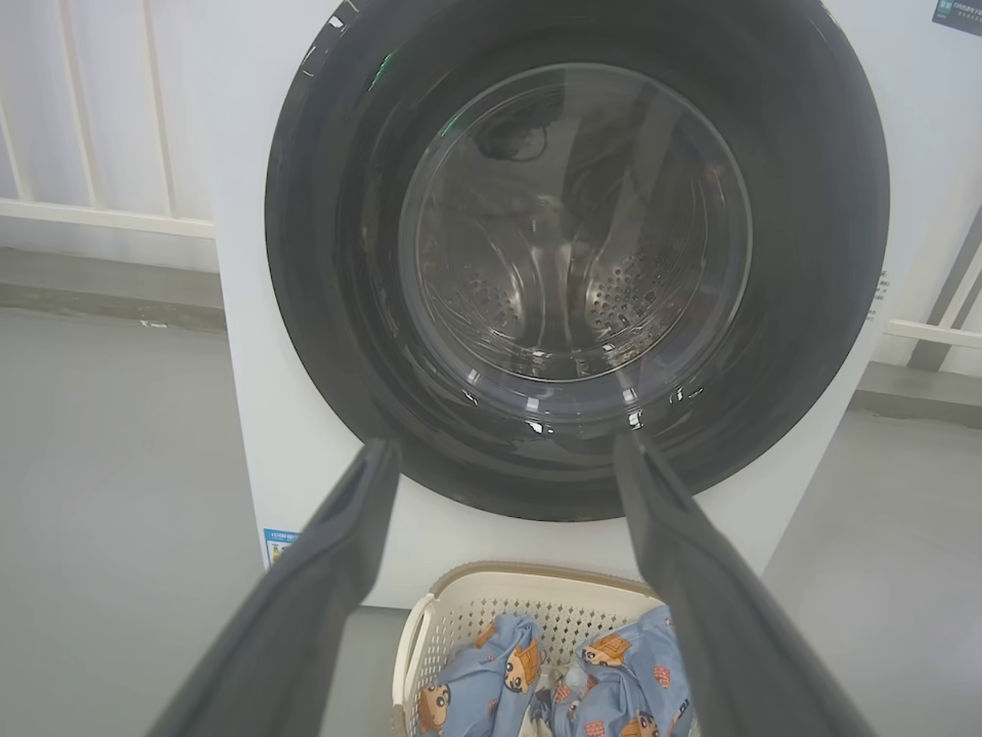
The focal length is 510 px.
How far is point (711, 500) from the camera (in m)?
0.554
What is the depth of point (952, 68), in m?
0.364
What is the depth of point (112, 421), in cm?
92.9
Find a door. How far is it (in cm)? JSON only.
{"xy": [818, 205], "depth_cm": 38.3}
